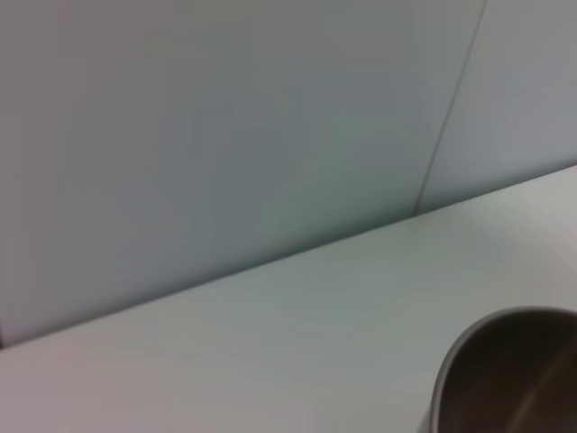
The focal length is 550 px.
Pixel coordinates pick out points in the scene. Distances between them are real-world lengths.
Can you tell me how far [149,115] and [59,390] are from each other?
0.170 meters

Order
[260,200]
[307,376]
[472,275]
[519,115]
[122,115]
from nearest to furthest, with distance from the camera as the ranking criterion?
[122,115] → [307,376] → [260,200] → [472,275] → [519,115]

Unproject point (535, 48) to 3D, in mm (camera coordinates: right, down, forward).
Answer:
(241, -163, 530)

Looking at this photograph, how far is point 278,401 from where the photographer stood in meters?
0.339

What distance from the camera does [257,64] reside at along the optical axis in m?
0.353

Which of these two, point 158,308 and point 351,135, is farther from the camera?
point 351,135

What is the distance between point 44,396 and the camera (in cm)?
32.0

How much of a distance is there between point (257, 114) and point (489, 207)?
0.327 m

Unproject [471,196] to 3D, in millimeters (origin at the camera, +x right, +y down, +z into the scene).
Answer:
(210, -25, 613)

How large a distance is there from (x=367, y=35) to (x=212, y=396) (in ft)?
0.876

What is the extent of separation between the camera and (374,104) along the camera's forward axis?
43.8cm

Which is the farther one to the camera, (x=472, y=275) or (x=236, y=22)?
(x=472, y=275)

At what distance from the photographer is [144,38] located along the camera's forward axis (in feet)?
0.988

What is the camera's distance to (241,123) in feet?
1.216

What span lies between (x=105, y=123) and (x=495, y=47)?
13.88 inches

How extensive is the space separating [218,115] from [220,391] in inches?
6.88

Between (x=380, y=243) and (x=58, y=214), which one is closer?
(x=58, y=214)

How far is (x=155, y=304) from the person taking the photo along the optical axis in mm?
395

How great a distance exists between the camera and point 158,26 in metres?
0.302

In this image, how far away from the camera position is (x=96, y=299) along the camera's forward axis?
380mm

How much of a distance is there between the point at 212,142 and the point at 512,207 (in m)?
0.380

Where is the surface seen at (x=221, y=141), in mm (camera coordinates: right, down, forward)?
(-41, -52, 369)

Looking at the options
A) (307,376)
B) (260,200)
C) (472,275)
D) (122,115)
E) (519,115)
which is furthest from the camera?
(519,115)
